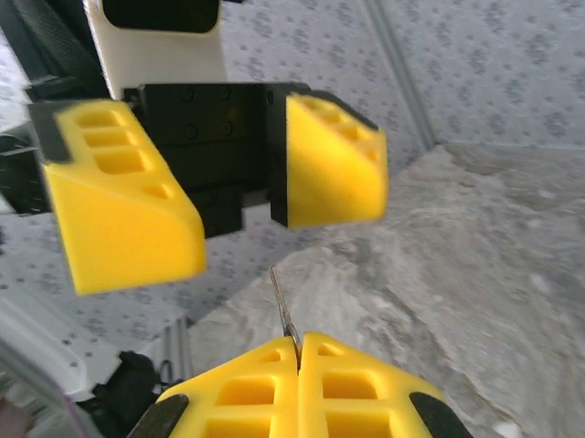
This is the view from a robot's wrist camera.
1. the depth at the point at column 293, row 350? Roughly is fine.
0.08 m.
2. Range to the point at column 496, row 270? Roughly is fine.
0.45 m.
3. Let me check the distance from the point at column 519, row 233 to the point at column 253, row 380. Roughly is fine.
0.52 m.
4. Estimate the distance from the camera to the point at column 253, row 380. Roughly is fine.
0.07 m.
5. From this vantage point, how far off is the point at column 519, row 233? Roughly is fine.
0.48 m.
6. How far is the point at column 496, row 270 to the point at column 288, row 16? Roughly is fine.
0.62 m.
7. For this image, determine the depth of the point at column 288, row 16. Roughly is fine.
0.73 m.
